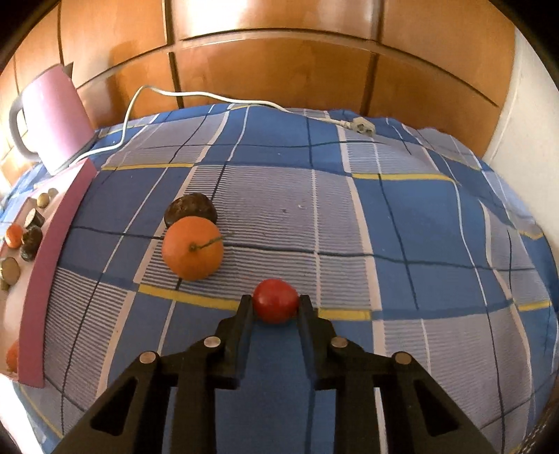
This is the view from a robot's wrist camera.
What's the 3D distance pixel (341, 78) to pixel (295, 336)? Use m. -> 0.424 m
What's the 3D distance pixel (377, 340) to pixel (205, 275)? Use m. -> 0.116 m
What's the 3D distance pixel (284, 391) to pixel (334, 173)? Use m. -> 0.208 m
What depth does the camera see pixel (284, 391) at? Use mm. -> 97 mm
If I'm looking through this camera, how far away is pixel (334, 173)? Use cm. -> 21.9 cm
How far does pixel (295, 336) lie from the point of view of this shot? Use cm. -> 11.8 cm
